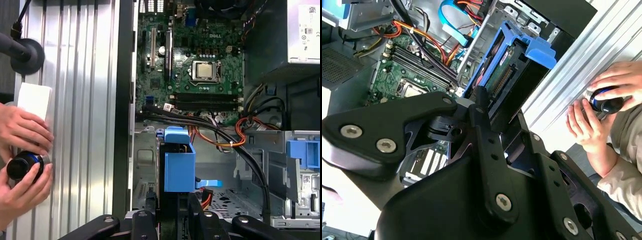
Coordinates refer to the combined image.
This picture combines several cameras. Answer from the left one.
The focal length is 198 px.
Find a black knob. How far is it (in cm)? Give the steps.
Location: (20, 167)
Edges: (23, 177), (28, 151)
Apparent span = sqrt((28 - 23)^2 + (177 - 151)^2) = 26 px
True span ≈ 5.3 cm
Depth = focal length * true span / apparent span = 198 * 5.3 / 26 = 40.4 cm
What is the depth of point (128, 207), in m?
0.276
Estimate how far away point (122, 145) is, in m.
0.273
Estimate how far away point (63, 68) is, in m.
0.451
